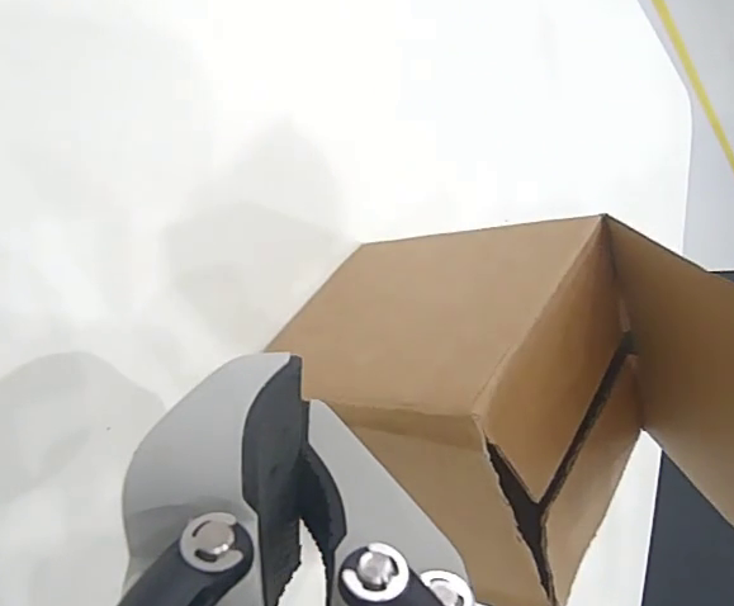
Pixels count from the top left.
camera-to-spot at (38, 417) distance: 125 mm.
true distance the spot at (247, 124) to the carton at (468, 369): 97 mm.
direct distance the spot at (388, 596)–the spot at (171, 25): 148 mm.
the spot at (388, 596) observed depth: 76 mm.
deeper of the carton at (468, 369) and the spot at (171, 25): The spot at (171, 25).
